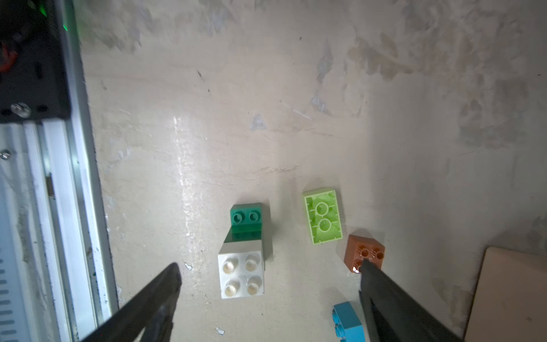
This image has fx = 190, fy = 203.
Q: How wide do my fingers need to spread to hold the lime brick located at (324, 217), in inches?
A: It measures about 1.3 inches.
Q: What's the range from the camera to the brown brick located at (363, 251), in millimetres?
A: The brown brick located at (363, 251) sits about 203 millimetres away.
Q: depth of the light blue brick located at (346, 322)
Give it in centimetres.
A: The camera is 19.9 centimetres from the light blue brick located at (346, 322).
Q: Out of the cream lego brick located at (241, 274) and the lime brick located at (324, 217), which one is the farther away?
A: The lime brick.
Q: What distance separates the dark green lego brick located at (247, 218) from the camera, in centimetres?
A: It's 19.5 centimetres away.
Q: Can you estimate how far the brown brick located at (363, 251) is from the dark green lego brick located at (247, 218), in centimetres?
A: They're about 12.7 centimetres apart.
